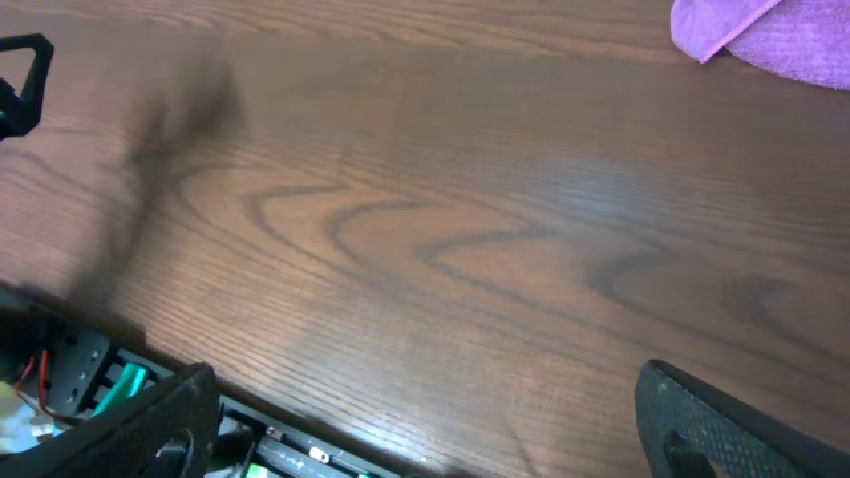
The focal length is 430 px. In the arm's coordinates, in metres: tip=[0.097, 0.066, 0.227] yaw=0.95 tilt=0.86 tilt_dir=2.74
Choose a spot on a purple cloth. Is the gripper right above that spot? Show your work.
Purple cloth: at (786, 35)
Going straight down, the gripper lands at: (504, 413)
Gap right in the image ≈ 0.237 m
Gap up in the image ≈ 0.272 m
Image right, in the arm's axes = (cos(yaw), sin(yaw)) = (cos(0.95), sin(0.95)) = (0.582, 0.813)
Image up, in the arm's axes = (-sin(yaw), cos(yaw)) = (-0.813, 0.582)
Move = gap right × image right + gap up × image up = 0.237 × (0.582, 0.813) + 0.272 × (-0.813, 0.582) = (-0.083, 0.351) m
Target = tip + move = (0.097, 0.066) + (-0.083, 0.351) = (0.014, 0.417) m
Distance to move = √((-0.083)² + 0.351²) = 0.361 m
Lined up (within 0.02 m)? 0.361 ≥ 0.02, so no
